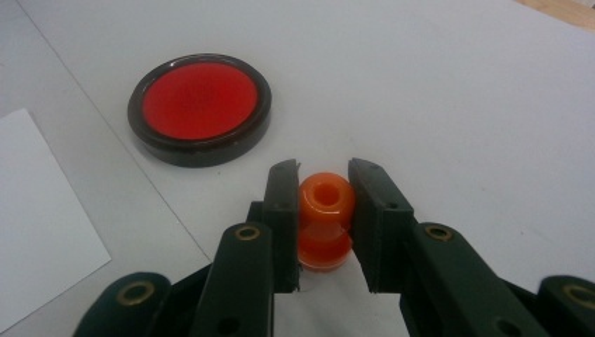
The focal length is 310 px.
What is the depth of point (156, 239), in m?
0.121
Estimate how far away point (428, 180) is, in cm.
14.2
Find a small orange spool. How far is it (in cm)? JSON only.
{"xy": [327, 195], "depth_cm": 9.5}
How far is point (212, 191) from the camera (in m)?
0.134
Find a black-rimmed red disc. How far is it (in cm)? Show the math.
Pixel: (199, 106)
Edge pixels: (128, 110), (268, 110)
Span in the image = 268 - 128 = 140 px
True span ≈ 6.6 cm
Depth = focal length · true span / span in the image = 310 · 6.6 / 140 = 14.6 cm
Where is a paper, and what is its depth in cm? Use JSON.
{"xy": [52, 249], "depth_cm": 11.7}
